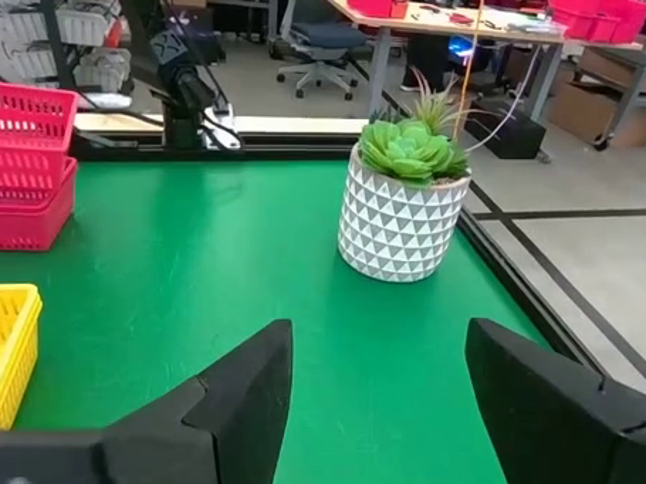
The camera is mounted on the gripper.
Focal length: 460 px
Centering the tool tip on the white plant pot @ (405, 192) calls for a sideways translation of six centimetres to the right.
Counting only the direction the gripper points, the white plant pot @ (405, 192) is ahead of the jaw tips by thirty-four centimetres.
